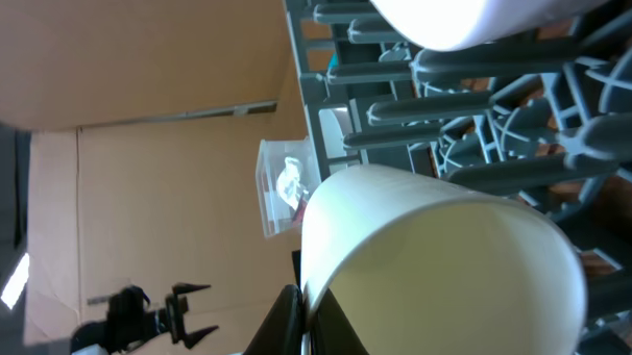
Query: Please identify which of the cup located at (435,264) and the point at (247,258) is nearest the camera.
Result: cup located at (435,264)
